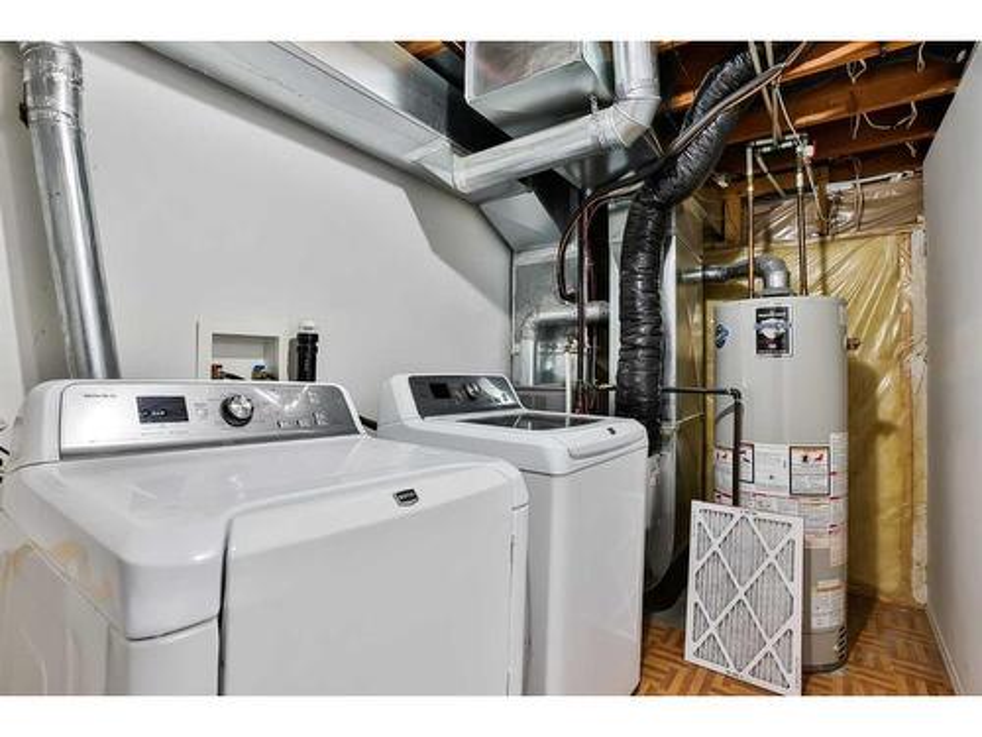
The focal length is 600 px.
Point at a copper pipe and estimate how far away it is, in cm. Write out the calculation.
Position in the image: (802, 223)
Opposite edges: (800, 146), (802, 295)
Size in pixels = sqrt((802 - 800)^2 + (295 - 146)^2) = 149 px
Physical size: about 63.7 cm
Distance from the camera = focal length * physical size / size in pixels = 600 * 63.7 / 149 = 256.5 cm
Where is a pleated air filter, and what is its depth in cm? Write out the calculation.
Position in the image: (745, 596)
Opposite edges: (733, 508), (761, 686)
Size in pixels = sqrt((761 - 733)^2 + (686 - 508)^2) = 180 px
Physical size: about 65.5 cm
Distance from the camera = focal length * physical size / size in pixels = 600 * 65.5 / 180 = 218.3 cm
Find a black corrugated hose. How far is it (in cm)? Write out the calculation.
Position in the image: (653, 248)
Opposite edges: (621, 413), (727, 59)
Size in pixels = sqrt((727 - 621)^2 + (413 - 59)^2) = 370 px
Physical size: about 147.7 cm
Distance from the camera = focal length * physical size / size in pixels = 600 * 147.7 / 370 = 239.5 cm
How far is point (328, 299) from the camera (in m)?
2.137
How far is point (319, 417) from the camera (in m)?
1.652
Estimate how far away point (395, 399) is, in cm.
196.6
